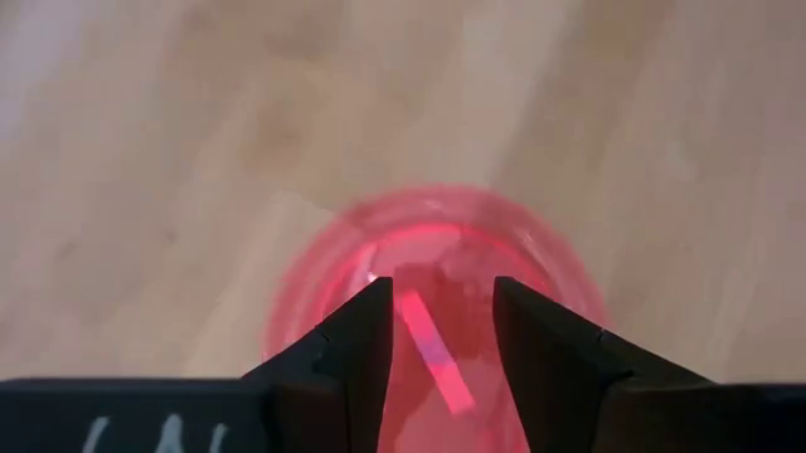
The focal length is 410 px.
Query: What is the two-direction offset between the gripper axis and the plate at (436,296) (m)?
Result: In the end effector's frame, pointing the fingers straight at the plate at (436,296) calls for a shift of 0.004 m to the right and 0.043 m down.
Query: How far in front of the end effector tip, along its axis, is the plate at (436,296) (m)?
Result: Projected onto the approach axis, the distance from the fingertips to the plate at (436,296) comes to 0.081 m.
